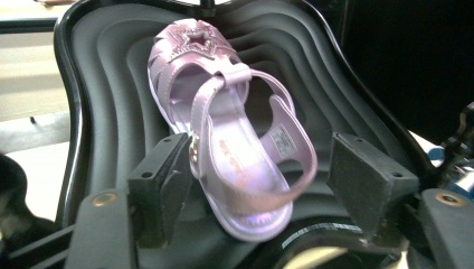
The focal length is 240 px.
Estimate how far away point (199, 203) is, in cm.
16.2
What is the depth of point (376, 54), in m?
0.57
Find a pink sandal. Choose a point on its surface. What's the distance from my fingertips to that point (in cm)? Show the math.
Where the fingertips would meet: pixel (258, 150), depth: about 11.4 cm
Pink sandal: pixel (244, 168), depth: about 16.7 cm
Forward = object depth - fingertip depth = 16.7 - 11.4 = 5.3 cm
Right of the fingertips: about -0.5 cm
Down from the fingertips: about 1.6 cm
Total distance = sqrt(forward^2 + right^2 + down^2) = sqrt(5.3^2 + (-0.5)^2 + 1.6^2) = 5.6 cm
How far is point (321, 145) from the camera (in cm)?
21.2
